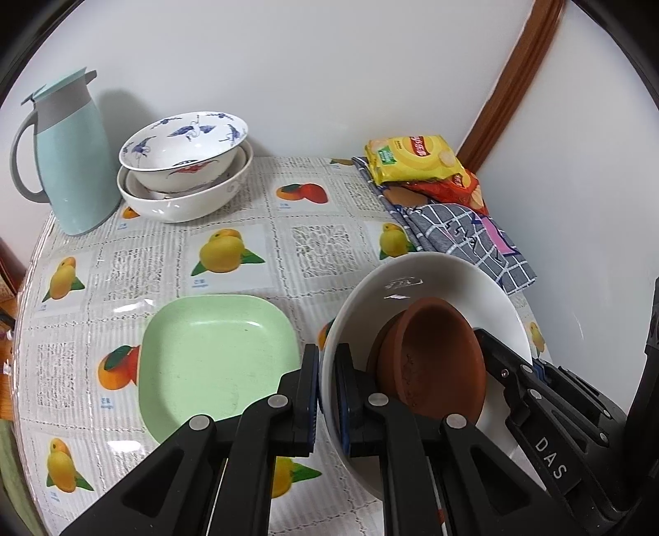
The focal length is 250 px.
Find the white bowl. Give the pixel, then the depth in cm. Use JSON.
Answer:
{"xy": [445, 280], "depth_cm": 13.0}

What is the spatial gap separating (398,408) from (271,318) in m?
0.167

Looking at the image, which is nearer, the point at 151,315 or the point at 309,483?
the point at 309,483

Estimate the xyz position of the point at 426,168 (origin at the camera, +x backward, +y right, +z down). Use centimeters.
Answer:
(-39.2, 18.1, -21.3)

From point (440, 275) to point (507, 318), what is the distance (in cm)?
5.1

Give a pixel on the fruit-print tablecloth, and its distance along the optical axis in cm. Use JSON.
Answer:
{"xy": [247, 248], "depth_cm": 29.5}

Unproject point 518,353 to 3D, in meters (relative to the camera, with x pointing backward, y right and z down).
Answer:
(-0.113, 0.113, 0.038)

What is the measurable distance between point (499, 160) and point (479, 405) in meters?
0.678

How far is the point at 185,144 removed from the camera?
30.8 cm

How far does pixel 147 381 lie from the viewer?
0.167m

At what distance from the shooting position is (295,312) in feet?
0.890

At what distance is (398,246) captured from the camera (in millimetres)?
371

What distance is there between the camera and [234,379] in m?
0.205

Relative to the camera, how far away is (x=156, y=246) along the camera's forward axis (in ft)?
0.866

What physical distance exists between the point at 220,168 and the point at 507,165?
2.172 ft

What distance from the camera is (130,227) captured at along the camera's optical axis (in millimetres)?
267

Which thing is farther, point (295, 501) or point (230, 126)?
point (230, 126)

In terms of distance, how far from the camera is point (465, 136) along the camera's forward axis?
0.524m

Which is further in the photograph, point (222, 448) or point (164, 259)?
point (164, 259)
